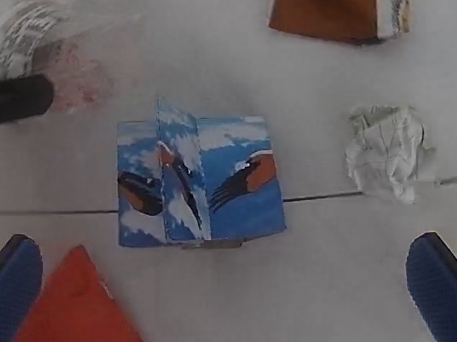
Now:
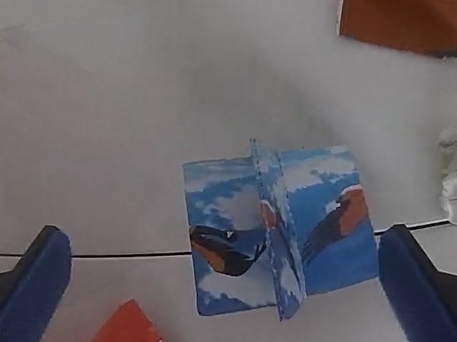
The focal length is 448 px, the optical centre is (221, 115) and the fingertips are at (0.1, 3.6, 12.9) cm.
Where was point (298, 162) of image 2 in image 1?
[213, 126]
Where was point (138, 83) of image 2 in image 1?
[101, 69]
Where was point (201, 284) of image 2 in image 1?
[122, 219]
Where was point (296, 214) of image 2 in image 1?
[207, 169]
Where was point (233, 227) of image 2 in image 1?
[153, 175]
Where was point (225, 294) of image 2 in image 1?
[141, 229]
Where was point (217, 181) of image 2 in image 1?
[142, 137]
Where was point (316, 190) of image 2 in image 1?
[228, 151]
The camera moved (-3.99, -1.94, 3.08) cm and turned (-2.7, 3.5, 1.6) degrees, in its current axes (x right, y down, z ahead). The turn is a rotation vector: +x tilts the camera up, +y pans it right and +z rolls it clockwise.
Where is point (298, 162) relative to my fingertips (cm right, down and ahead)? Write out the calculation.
Same point in image 1: (213, 126)
Lens distortion: small
With the camera's turn undone = (213, 126) rotated by (2.7, -3.5, -1.6) degrees = (186, 105)
Shift in x = 186 - 298 = -112 px
Pixels from centre = 186 - 221 = -35 px
Depth = (focal length * move right - pixels from centre * move ahead) / shift = (448 * (-3.99) - (-35) * 3.08) / (-112) = (-1787.52 - (-107.8)) / (-112) = -1679.72 / (-112) = 15.0 cm
Right of the camera = (x - centre x) * depth / focal length = (298 - 221) * 15.0 / 448 = 2.6 cm
Down from the camera = (y - centre y) * depth / focal length = (162 - 115) * 15.0 / 448 = 1.6 cm
From the fingertips = (right, down, depth) - fingertips = (2.6, 1.6, 15.0) - (0.1, 3.6, 12.9) = (2.5, -2.0, 2.1) cm
Would closing now pinch that exact spot? no
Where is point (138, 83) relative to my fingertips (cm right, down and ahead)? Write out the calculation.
Same point in image 1: (101, 69)
Lens distortion: small
With the camera's turn undone = (101, 69) rotated by (2.7, -3.5, -1.6) degrees = (69, 50)
Shift in x = 69 - 138 = -69 px
Pixels from centre = 69 - 221 = -152 px
Depth = (focal length * move right - pixels from centre * move ahead) / shift = (448 * (-3.99) - (-152) * 3.08) / (-69) = (-1787.52 - (-468.16)) / (-69) = -1319.36 / (-69) = 19.1 cm
Right of the camera = (x - centre x) * depth / focal length = (138 - 221) * 19.1 / 448 = -3.5 cm
Down from the camera = (y - centre y) * depth / focal length = (83 - 115) * 19.1 / 448 = -1.4 cm
From the fingertips = (right, down, depth) - fingertips = (-3.5, -1.4, 19.1) - (0.1, 3.6, 12.9) = (-3.6, -5.0, 6.2) cm
Would closing now pinch that exact spot? no
